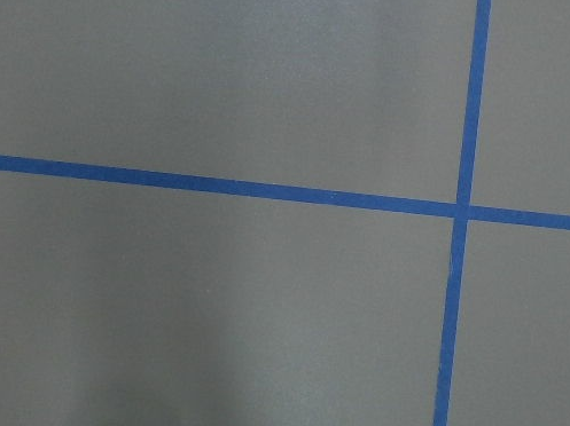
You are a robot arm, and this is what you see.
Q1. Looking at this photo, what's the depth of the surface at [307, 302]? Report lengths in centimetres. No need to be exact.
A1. 37 centimetres

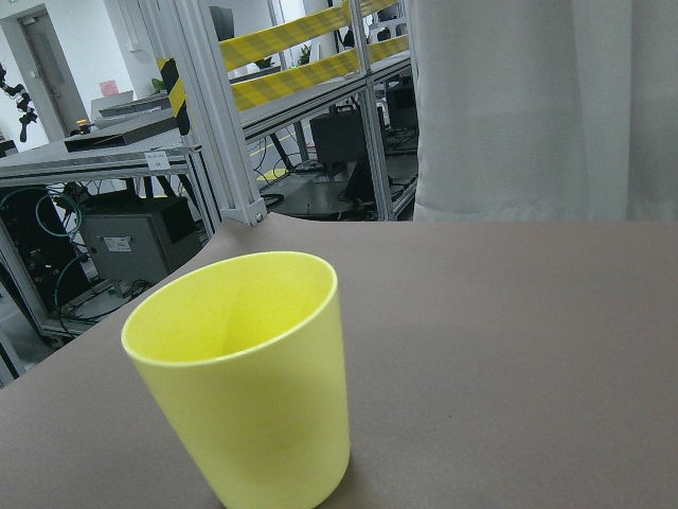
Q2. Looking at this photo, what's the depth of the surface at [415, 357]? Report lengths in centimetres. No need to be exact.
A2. 27 centimetres

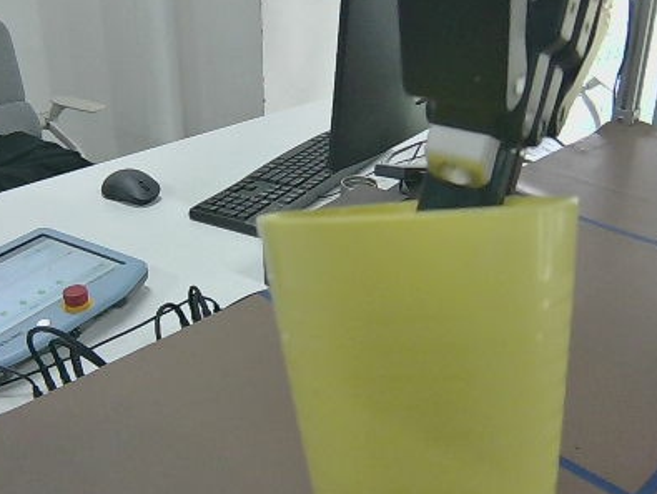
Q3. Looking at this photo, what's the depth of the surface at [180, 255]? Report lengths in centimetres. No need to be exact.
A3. 109 centimetres

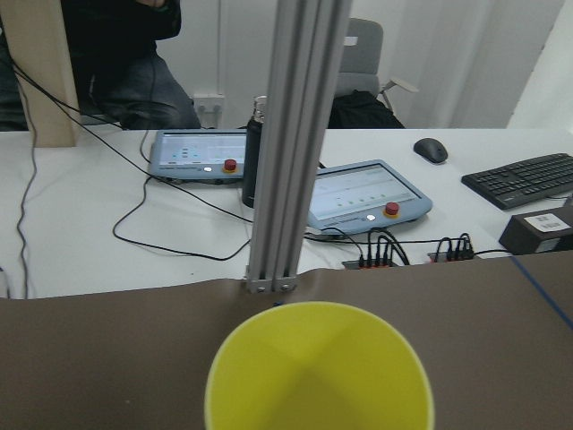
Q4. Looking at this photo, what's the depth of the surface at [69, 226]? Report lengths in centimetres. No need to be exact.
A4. 78 centimetres

